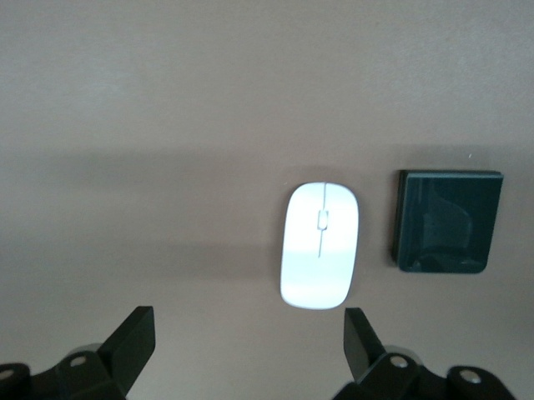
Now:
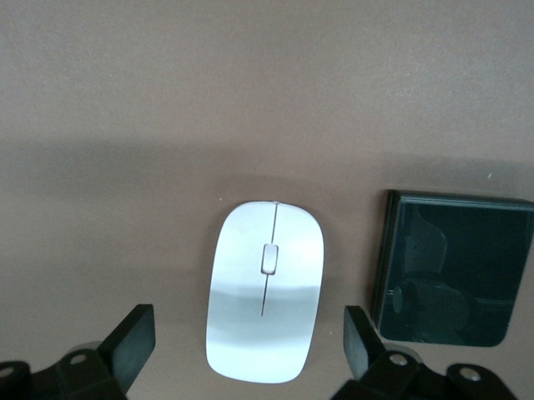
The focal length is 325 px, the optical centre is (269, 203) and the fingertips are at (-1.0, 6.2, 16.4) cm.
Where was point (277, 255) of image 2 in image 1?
[327, 217]
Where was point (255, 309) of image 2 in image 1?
[314, 255]
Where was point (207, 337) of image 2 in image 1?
[281, 279]
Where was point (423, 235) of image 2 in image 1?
[425, 199]
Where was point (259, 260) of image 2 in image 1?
[316, 221]
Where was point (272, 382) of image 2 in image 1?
[326, 308]
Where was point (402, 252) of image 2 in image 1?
[411, 212]
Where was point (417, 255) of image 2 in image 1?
[422, 213]
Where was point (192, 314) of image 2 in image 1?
[268, 266]
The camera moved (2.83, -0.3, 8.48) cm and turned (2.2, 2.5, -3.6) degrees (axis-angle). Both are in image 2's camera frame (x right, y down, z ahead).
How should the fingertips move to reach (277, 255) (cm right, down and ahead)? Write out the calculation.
Same point in image 1: (327, 217)
Lens distortion: small
With the camera's turn undone = (327, 217) rotated by (-2.2, -2.5, 3.6) degrees = (311, 233)
Parallax in x = 311 - 277 = 34 px
Pixels from centre = 311 - 269 = 42 px
Depth = (focal length * move right - pixels from centre * move ahead) / parallax = (325 * 2.83 - 42 * 8.48) / 34 = (919.75 - 356.16) / 34 = 563.59 / 34 = 16.6 cm
Right of the camera = (x - centre x) * depth / focal length = (277 - 269) * 16.6 / 325 = 0.4 cm
Down from the camera = (y - centre y) * depth / focal length = (255 - 203) * 16.6 / 325 = 2.7 cm
From the fingertips = (right, down, depth) - fingertips = (0.4, 2.7, 16.6) - (-1.0, 6.2, 16.4) = (1.4, -3.5, 0.2) cm
Is that point where the fingertips would close? no
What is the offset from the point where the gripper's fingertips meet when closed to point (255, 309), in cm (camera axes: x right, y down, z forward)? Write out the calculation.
Same point in image 1: (314, 255)
Lens distortion: small
With the camera's turn undone = (314, 255) rotated by (-2.2, -2.5, 3.6) degrees = (296, 270)
Parallax in x = 296 - 255 = 41 px
Pixels from centre = 296 - 269 = 27 px
Depth = (focal length * move right - pixels from centre * move ahead) / parallax = (325 * 2.83 - 27 * 8.48) / 41 = (919.75 - 228.96) / 41 = 690.79 / 41 = 16.8 cm
Right of the camera = (x - centre x) * depth / focal length = (255 - 269) * 16.8 / 325 = -0.7 cm
Down from the camera = (y - centre y) * depth / focal length = (309 - 203) * 16.8 / 325 = 5.5 cm
From the fingertips = (right, down, depth) - fingertips = (-0.7, 5.5, 16.8) - (-1.0, 6.2, 16.4) = (0.3, -0.7, 0.4) cm
Is that point where the fingertips would close? maybe
